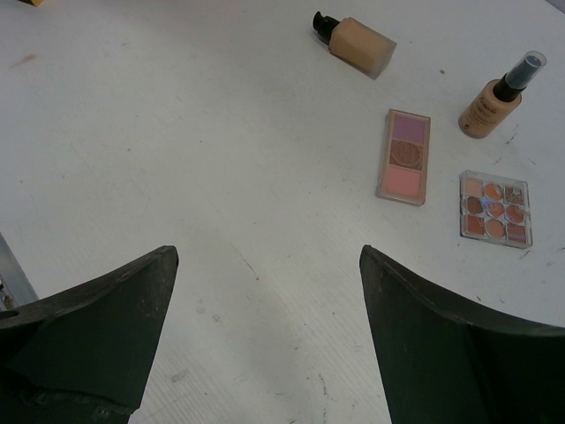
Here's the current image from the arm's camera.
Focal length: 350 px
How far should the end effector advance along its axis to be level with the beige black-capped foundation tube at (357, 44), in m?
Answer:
0.309 metres.
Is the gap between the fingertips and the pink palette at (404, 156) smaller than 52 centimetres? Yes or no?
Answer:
Yes.
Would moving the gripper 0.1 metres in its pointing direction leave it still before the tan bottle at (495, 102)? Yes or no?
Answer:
Yes.
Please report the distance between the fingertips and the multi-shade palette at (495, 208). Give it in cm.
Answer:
29.3 centimetres.
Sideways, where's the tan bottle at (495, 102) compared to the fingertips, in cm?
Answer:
Right by 21.2 centimetres.
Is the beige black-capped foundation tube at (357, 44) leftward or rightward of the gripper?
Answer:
Right.
